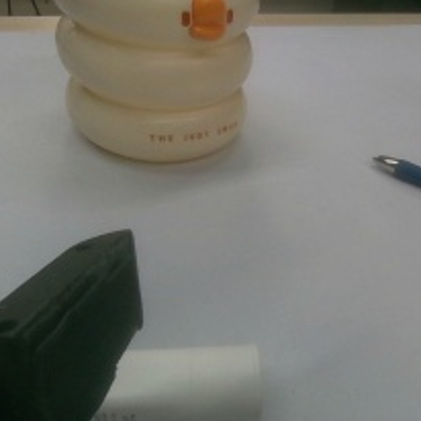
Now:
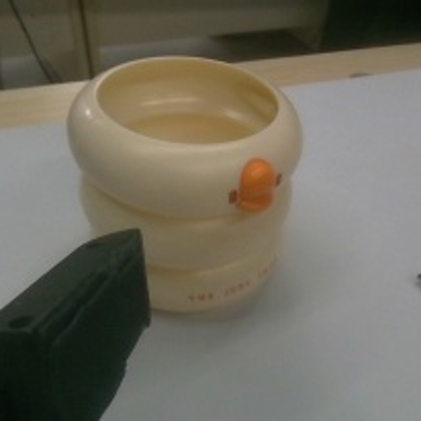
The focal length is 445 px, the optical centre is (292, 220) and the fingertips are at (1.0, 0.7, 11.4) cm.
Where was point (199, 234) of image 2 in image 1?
[157, 64]
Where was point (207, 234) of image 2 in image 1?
[165, 65]
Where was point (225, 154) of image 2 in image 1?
out of view
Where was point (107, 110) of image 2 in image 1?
out of view
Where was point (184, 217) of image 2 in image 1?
[143, 44]
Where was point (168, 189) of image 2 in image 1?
[127, 7]
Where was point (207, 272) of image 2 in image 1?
[167, 115]
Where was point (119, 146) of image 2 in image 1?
out of view
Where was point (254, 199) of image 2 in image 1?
[205, 25]
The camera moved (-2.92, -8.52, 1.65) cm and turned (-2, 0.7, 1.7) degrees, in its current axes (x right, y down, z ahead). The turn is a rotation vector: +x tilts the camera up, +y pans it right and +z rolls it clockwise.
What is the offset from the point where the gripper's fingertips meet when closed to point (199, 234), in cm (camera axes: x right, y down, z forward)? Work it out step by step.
Same point in image 1: (157, 64)
Lens distortion: small
Without the rotation = (157, 64) rotated by (2, -0.7, -1.7) degrees = (144, 50)
Parallax in y = 50 − 234 = -184 px
Pixels from centre = 50 − 220 = -170 px
Depth = (focal length × move down − pixels from centre × move ahead) ÷ parallax = (445 × (-8.52) − (-170) × 1.65) ÷ (-184) = (-3791.4 − (-280.5)) ÷ (-184) = -3510.9 ÷ (-184) = 19.1 cm
Right of the camera = (x − centre x) × depth ÷ focal length = (199 − 292) × 19.1 ÷ 445 = -4.0 cm
Down from the camera = (y − centre y) × depth ÷ focal length = (234 − 220) × 19.1 ÷ 445 = 0.6 cm
Offset = (right, down, depth) − fingertips = (-4.0, 0.6, 19.1) − (1.0, 0.7, 11.4) = (-5.0, -0.1, 7.7) cm
If I closed now, would that point be between the fingertips? no
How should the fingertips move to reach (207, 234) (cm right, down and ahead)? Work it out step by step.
Same point in image 1: (165, 65)
Lens distortion: small
Without the rotation = (165, 65) rotated by (2, -0.7, -1.7) degrees = (153, 51)
Parallax in y = 51 − 234 = -183 px
Pixels from centre = 51 − 220 = -169 px
Depth = (focal length × move down − pixels from centre × move ahead) ÷ parallax = (445 × (-8.52) − (-169) × 1.65) ÷ (-183) = (-3791.4 − (-278.85)) ÷ (-183) = -3512.55 ÷ (-183) = 19.2 cm
Right of the camera = (x − centre x) × depth ÷ focal length = (207 − 292) × 19.2 ÷ 445 = -3.7 cm
Down from the camera = (y − centre y) × depth ÷ focal length = (234 − 220) × 19.2 ÷ 445 = 0.6 cm
Offset = (right, down, depth) − fingertips = (-3.7, 0.6, 19.2) − (1.0, 0.7, 11.4) = (-4.7, -0.1, 7.8) cm
If I closed now, would that point be between the fingertips? no
